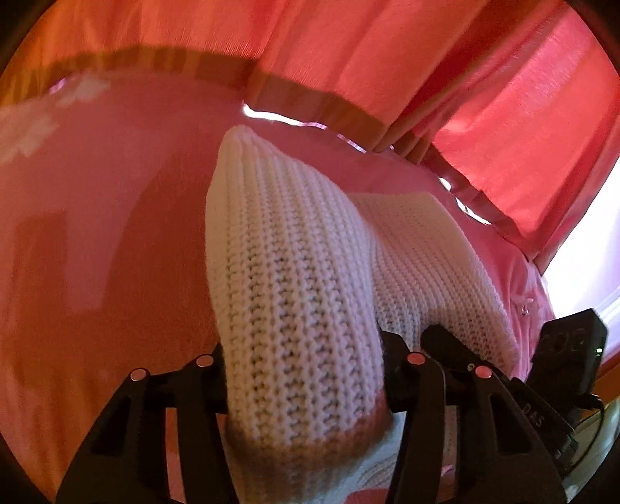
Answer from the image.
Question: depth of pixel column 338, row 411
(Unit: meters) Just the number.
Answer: 0.067

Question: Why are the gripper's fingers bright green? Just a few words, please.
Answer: They're black, not green.

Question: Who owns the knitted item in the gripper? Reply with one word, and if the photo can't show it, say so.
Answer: Unknown

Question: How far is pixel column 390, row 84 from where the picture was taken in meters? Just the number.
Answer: 0.313

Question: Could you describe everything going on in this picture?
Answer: A black gripper is at a pale, ribbed knitted item that is bunched up above a reddish-pink surface. Red and orange fabric hangs in folds behind it, with bright light coming in at the right. Another black device sits at the right edge.

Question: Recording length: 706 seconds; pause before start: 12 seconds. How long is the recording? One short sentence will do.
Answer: The recording is 706 seconds long.

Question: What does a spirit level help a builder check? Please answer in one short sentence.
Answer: It helps check whether a surface is level or plumb.

